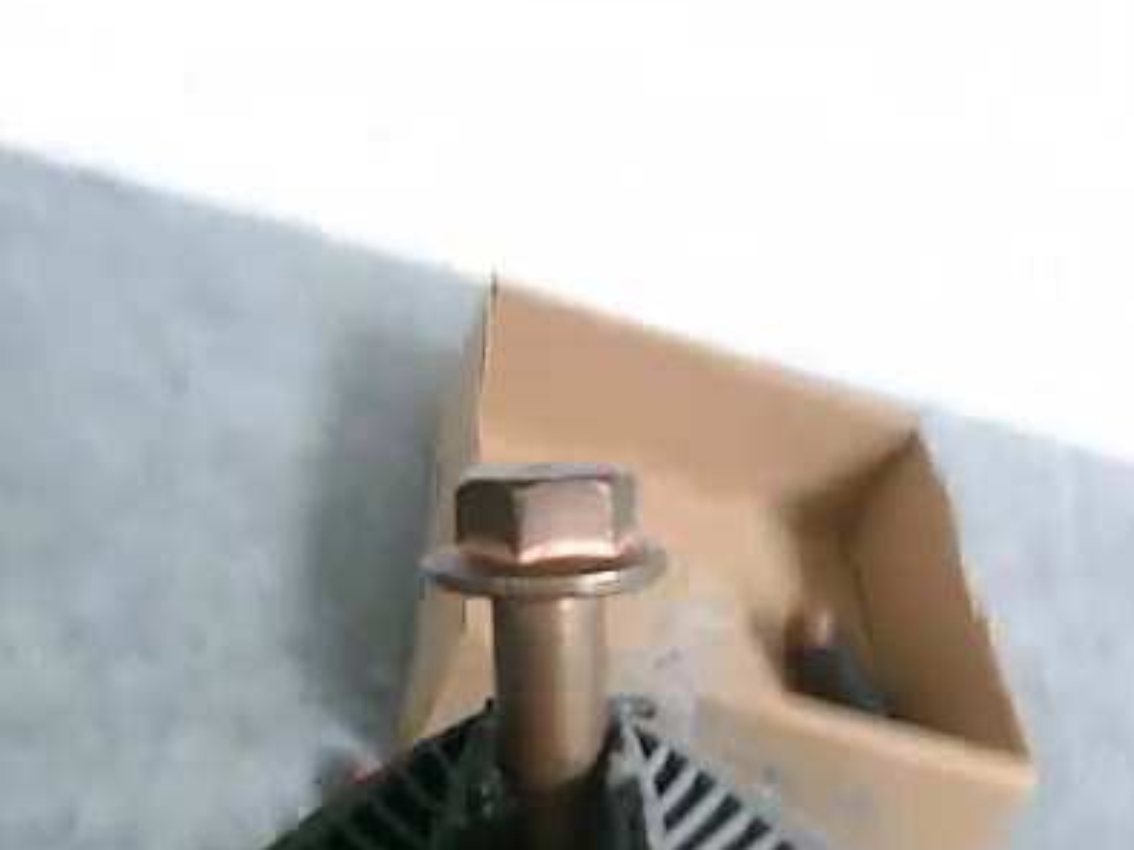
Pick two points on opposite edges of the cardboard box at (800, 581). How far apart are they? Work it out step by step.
Actual size ≈ 18.7 cm
Endpoints: (468, 346), (1021, 738)
Apparent size = √((1021 - 468)² + (738 - 346)²) = 678 px
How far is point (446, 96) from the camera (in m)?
0.445
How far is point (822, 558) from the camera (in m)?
0.443
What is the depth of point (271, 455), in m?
0.379
